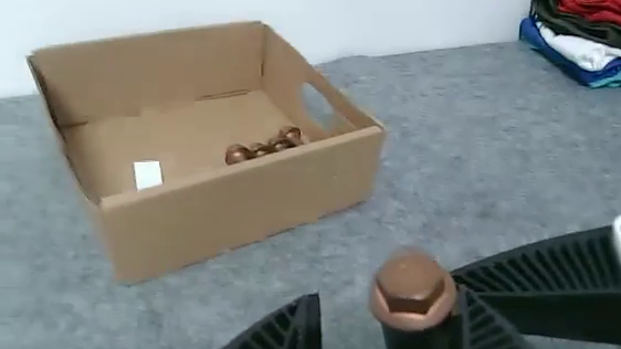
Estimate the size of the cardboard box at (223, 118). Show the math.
Real size ~ 20.3 cm
Opposite edges: (73, 171), (329, 82)
Apparent size = sqrt((329 - 73)**2 + (171 - 82)**2) = 271 px
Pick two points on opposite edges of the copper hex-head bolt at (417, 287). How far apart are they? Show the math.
Real size ~ 1.9 cm
Opposite edges: (384, 323), (438, 265)
Apparent size = sqrt((438 - 384)**2 + (323 - 265)**2) = 79 px
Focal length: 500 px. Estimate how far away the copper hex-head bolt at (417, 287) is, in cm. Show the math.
Distance from the camera = focal length * real size / apparent size = 500 * 1.9 / 79 = 12.0 cm
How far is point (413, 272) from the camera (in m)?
0.118
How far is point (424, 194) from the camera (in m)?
0.412
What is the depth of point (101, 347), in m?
0.276
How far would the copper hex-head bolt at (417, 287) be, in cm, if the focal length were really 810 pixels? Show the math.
Distance from the camera = focal length * real size / apparent size = 810 * 1.9 / 79 = 19.5 cm
